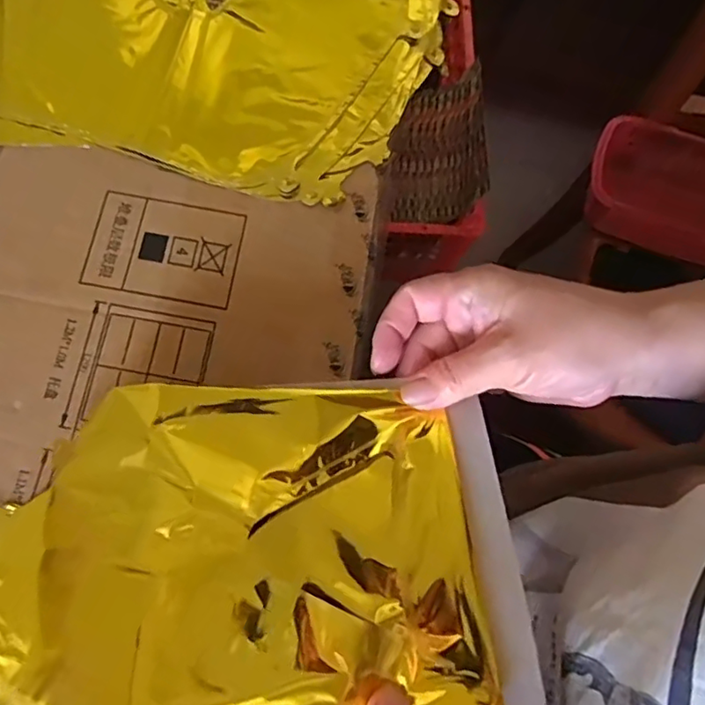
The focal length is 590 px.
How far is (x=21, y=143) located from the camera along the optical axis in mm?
362

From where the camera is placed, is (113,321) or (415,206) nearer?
(113,321)

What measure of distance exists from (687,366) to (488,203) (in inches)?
53.77

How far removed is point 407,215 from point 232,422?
0.475 meters

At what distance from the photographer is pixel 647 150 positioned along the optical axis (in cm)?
82.1

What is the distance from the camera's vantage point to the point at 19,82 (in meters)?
0.373

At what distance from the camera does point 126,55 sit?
1.286 feet

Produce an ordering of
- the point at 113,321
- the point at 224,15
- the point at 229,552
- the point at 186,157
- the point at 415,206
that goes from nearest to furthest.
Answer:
the point at 229,552
the point at 113,321
the point at 186,157
the point at 224,15
the point at 415,206

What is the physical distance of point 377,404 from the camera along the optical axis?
0.967 feet

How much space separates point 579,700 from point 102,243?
33.7cm

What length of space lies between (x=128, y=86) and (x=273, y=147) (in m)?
0.107

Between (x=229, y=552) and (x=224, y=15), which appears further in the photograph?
(x=224, y=15)

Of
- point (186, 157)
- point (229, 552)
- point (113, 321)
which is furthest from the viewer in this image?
point (186, 157)

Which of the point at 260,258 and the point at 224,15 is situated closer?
the point at 260,258

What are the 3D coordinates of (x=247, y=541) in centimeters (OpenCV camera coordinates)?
(-4.6, 8.1, 25.1)

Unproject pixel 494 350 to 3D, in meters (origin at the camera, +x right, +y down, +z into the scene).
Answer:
(0.064, -0.001, 0.277)

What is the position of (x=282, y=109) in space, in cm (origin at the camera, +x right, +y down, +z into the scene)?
(-4.8, -16.6, 39.7)

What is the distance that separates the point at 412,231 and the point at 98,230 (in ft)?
1.297

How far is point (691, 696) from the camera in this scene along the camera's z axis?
0.204 meters

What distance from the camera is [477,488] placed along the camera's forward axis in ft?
0.948

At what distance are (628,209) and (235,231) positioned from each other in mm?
575

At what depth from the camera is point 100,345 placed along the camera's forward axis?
33.3 cm

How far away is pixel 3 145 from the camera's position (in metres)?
0.357
